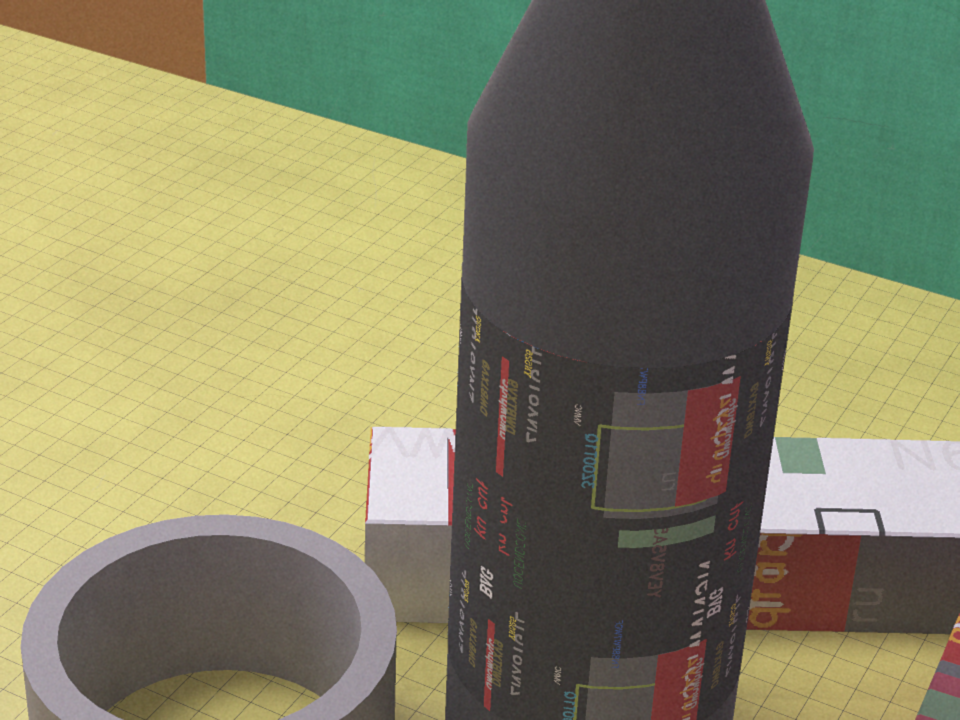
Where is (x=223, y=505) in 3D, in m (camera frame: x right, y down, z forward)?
(-0.080, 0.045, 0.635)

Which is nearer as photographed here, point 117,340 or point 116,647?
point 116,647

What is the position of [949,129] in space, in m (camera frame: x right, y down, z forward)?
(0.226, -0.111, 0.979)

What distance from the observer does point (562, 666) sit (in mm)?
483

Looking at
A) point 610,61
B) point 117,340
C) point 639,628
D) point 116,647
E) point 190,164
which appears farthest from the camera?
point 190,164

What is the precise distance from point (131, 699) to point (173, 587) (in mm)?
35

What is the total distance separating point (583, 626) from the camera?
0.475m

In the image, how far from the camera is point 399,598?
0.586 metres

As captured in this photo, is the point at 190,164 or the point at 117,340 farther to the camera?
the point at 190,164

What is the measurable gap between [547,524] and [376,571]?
0.420 feet

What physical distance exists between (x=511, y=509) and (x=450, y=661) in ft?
0.228

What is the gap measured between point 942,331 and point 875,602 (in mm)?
177

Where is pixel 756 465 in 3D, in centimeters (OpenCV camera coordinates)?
(6.4, 2.4, 46.9)

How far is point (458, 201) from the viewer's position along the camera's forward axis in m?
0.805

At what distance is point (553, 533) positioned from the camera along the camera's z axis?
1.519 feet

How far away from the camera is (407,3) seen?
3.602 feet

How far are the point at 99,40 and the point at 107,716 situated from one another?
2.739 m

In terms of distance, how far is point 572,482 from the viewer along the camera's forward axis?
0.454m

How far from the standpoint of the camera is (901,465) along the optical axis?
602mm

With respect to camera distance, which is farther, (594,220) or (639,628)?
(639,628)

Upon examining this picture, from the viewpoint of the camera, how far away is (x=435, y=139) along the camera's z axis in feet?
3.714

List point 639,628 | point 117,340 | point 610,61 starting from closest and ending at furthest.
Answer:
point 610,61 → point 639,628 → point 117,340

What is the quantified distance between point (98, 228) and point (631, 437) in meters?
0.383
